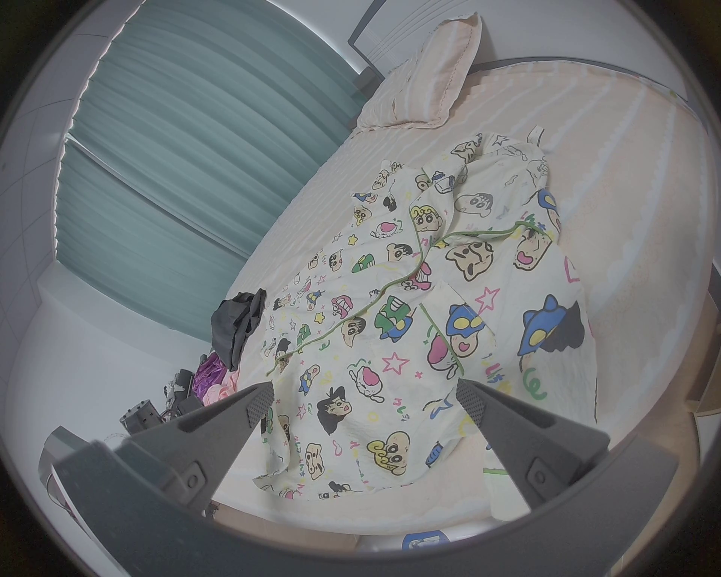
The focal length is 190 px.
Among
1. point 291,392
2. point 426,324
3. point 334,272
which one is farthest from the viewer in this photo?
point 334,272

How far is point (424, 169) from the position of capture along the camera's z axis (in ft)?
0.802

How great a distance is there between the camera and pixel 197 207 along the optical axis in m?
1.214

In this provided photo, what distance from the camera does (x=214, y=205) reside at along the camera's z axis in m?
1.259

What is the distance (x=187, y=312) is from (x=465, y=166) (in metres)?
2.722

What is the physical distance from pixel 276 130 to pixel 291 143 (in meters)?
0.144

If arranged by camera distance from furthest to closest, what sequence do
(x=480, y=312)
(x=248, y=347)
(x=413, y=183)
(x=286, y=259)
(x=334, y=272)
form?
(x=286, y=259)
(x=248, y=347)
(x=334, y=272)
(x=413, y=183)
(x=480, y=312)

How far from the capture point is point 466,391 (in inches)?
3.10

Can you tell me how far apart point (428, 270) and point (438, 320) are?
5.5cm

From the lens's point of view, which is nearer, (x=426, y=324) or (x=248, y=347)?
(x=426, y=324)

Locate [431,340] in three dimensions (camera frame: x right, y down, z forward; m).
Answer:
(0.068, 0.049, 0.177)

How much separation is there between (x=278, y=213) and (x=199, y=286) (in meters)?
1.182

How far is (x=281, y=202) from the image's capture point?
143.1 cm

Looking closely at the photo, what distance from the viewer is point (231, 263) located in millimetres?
1622

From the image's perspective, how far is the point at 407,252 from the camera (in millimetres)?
257

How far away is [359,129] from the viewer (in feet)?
2.709

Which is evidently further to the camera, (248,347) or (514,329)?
(248,347)

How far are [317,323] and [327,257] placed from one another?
0.148m

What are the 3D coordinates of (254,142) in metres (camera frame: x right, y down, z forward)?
(-0.771, -1.061, 1.082)

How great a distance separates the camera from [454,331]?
6.45 inches

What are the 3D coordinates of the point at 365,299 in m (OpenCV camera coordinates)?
(0.007, 0.013, 0.259)

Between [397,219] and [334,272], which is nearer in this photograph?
[397,219]

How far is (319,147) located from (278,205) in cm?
56.1
